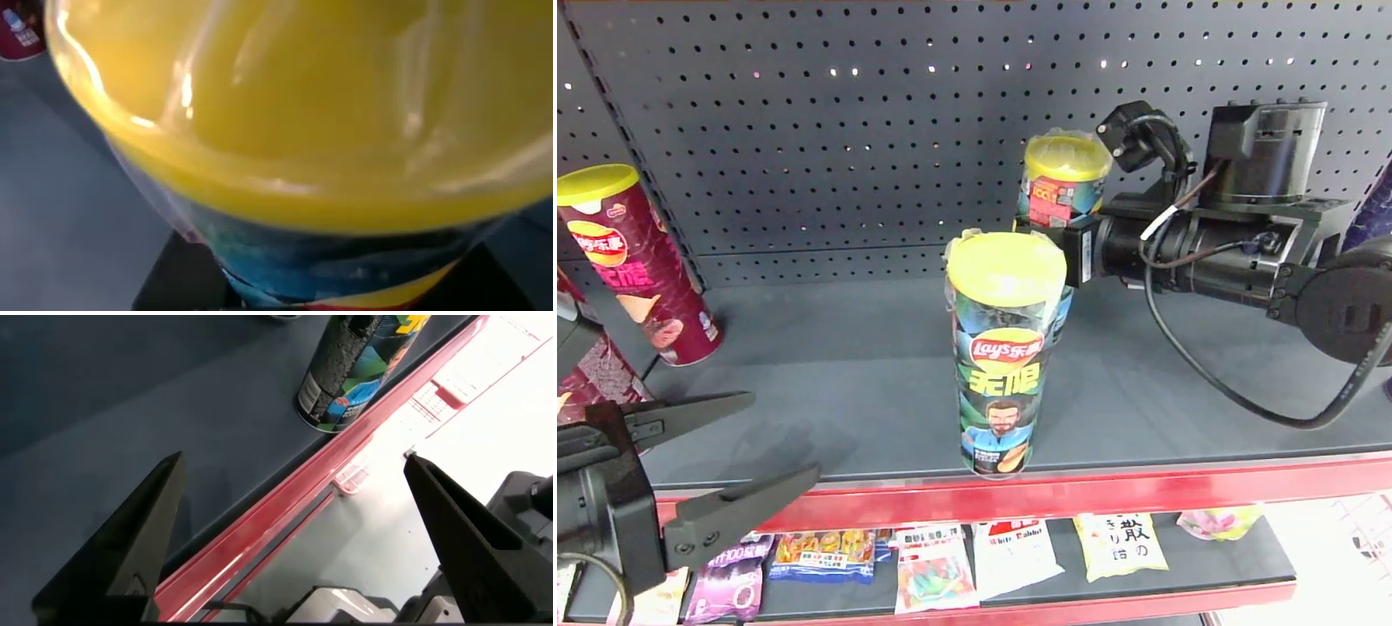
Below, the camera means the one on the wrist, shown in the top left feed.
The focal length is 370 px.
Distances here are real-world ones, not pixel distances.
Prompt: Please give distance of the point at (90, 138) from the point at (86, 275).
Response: About 12.2 cm apart.

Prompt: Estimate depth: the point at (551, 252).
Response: 23.6 cm or so.

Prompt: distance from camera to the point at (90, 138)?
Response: About 31.8 cm.

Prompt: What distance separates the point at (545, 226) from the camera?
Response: Around 24.2 cm.

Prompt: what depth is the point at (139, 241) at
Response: Looks like 26.0 cm.

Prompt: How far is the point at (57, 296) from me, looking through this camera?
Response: It's about 24.1 cm away.

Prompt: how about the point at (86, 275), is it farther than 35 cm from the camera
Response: no

